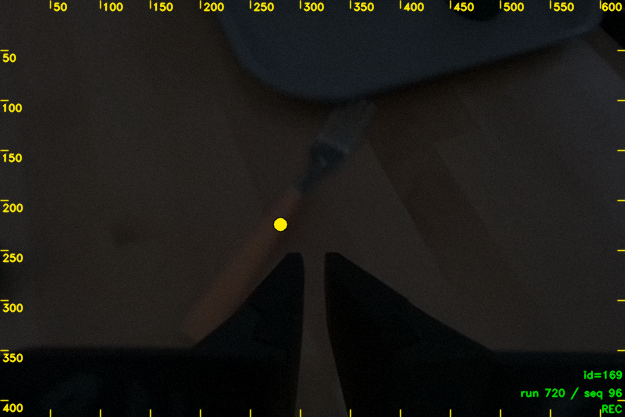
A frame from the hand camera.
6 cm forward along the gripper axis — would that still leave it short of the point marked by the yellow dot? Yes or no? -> Yes
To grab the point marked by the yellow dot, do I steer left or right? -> Left
